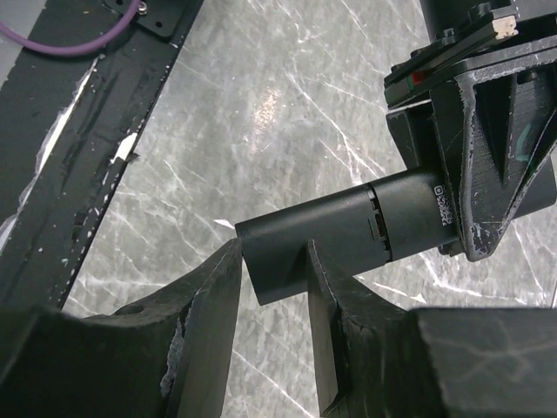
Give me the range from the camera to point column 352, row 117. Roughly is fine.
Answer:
I'd say 45 centimeters.
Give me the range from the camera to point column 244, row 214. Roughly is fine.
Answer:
I'd say 39 centimeters.
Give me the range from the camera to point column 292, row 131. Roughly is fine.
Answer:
I'd say 42 centimeters.
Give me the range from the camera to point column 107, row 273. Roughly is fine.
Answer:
I'd say 34 centimeters.
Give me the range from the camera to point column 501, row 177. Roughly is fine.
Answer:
I'd say 15 centimeters.
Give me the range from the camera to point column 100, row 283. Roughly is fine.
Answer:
I'd say 34 centimeters.
